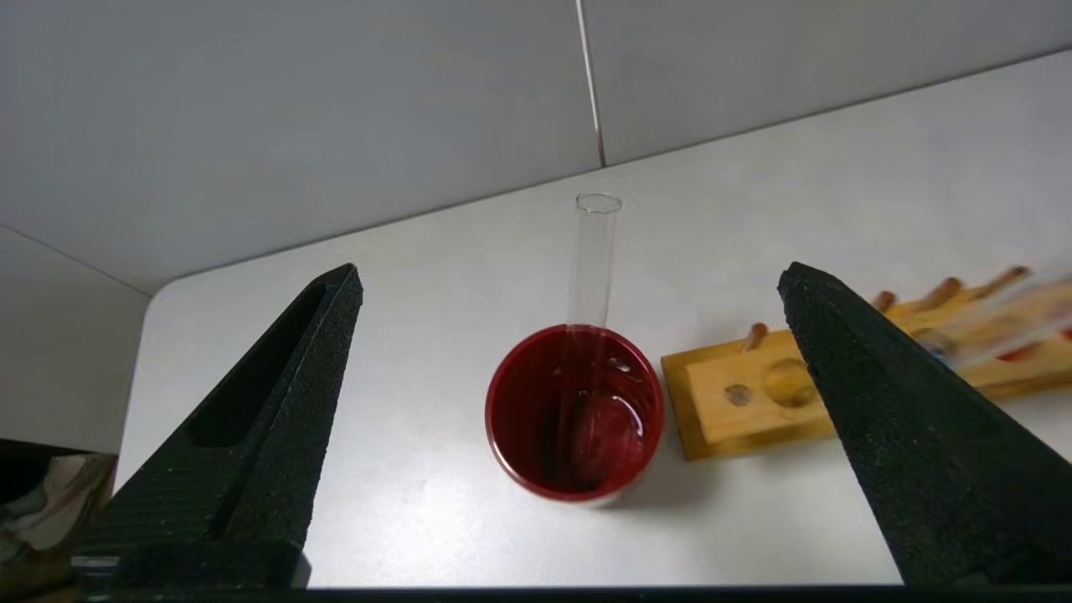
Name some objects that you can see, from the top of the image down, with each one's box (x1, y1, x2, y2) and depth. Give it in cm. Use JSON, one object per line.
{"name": "wooden test tube rack", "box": [662, 267, 1072, 460], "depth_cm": 23.6}
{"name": "red cup", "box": [486, 325, 664, 502], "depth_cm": 32.3}

